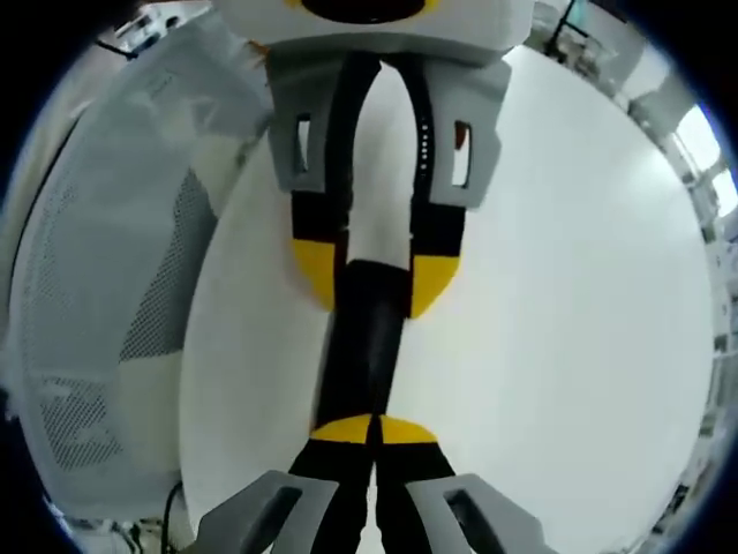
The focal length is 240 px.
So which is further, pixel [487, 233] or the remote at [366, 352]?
pixel [487, 233]
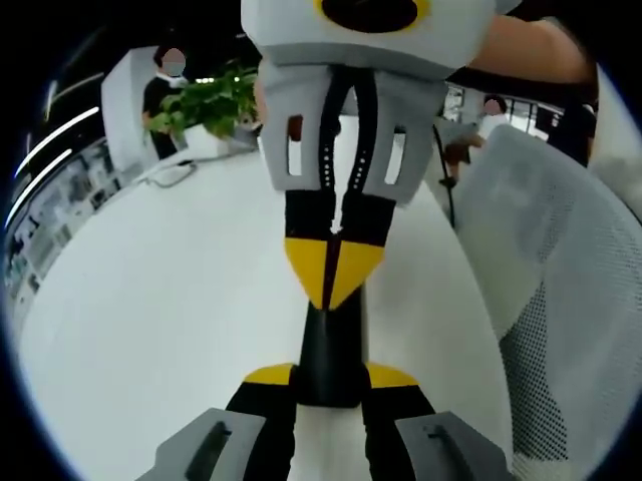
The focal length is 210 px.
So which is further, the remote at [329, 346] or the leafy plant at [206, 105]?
the leafy plant
